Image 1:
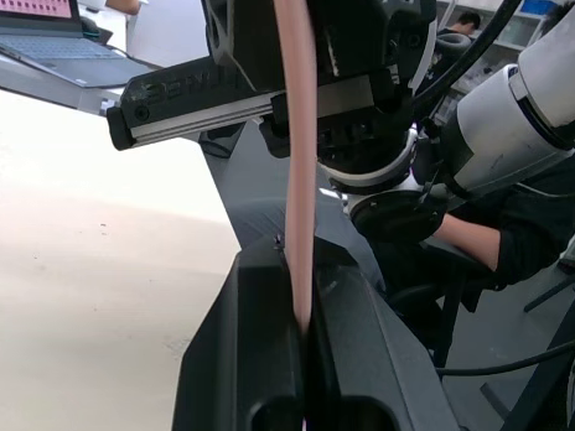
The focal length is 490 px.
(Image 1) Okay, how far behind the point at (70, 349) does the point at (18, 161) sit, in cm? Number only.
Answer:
16.4
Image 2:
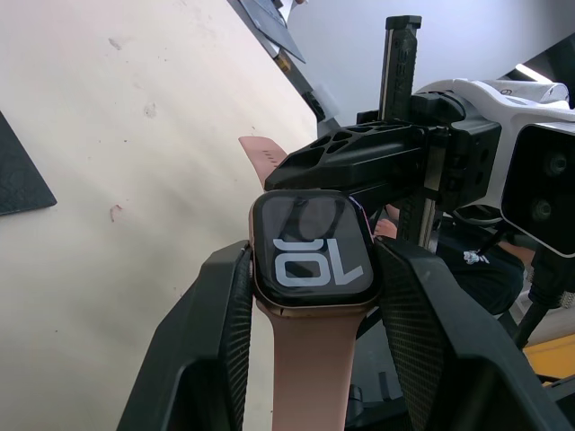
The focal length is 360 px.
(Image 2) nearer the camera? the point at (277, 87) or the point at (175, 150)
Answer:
point at (175, 150)
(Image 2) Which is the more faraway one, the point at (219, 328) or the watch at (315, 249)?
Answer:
watch at (315, 249)
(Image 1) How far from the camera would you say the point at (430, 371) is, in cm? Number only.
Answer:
6.4
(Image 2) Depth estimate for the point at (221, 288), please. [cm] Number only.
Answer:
7.3
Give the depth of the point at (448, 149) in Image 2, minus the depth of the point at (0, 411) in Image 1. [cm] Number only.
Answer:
-7.6
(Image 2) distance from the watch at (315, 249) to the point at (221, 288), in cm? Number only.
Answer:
3.3
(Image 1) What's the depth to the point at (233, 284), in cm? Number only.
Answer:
7.1
